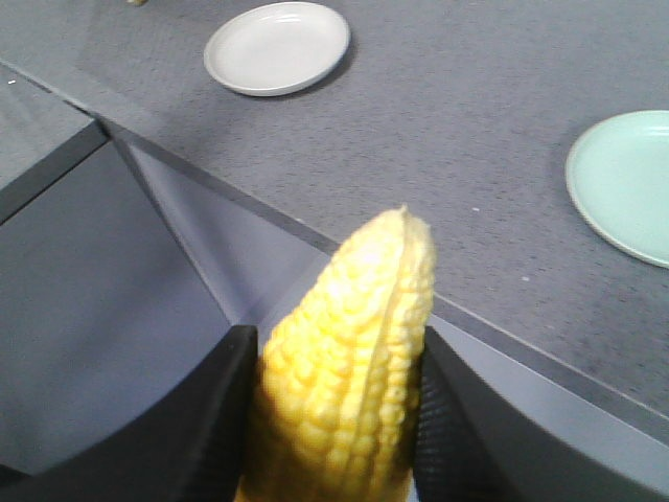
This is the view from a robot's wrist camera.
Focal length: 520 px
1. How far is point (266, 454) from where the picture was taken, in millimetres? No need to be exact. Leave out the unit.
100
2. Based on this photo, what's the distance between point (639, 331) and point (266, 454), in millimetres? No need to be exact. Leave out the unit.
430
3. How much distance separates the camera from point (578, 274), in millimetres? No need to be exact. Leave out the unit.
469
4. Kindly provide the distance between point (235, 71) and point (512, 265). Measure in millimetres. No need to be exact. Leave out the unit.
454
